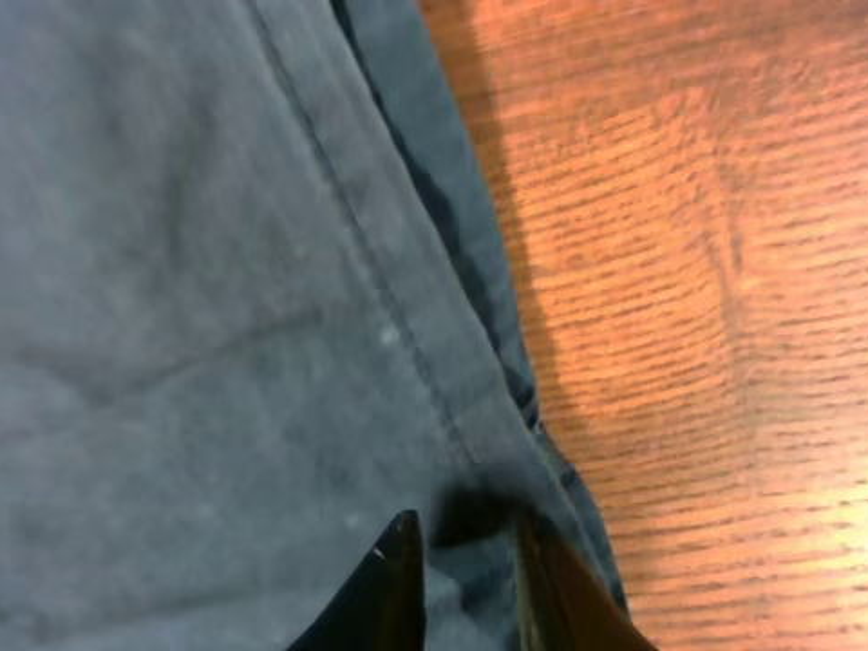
To center on the fabric near (221, 371), the arm must translate left.
The approach-axis offset between the TCP and the fabric near (221, 371) is 0.8 inches.
